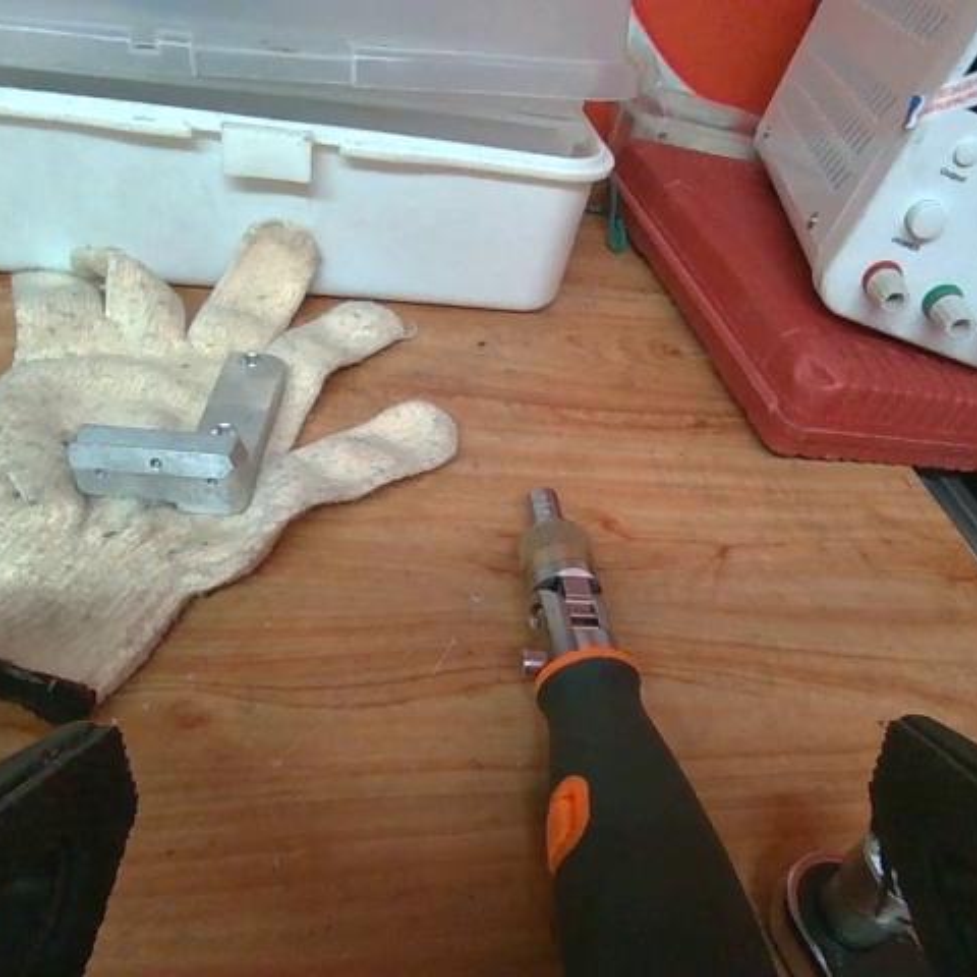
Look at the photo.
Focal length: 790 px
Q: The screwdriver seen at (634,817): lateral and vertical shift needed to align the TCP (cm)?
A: 2.6 cm to the right, 5.5 cm down.
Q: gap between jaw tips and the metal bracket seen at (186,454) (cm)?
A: 15.5 cm.
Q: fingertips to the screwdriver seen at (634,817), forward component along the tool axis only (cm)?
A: 3.8 cm.
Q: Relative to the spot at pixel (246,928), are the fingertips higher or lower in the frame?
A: Higher.
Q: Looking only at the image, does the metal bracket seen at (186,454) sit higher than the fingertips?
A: Yes.
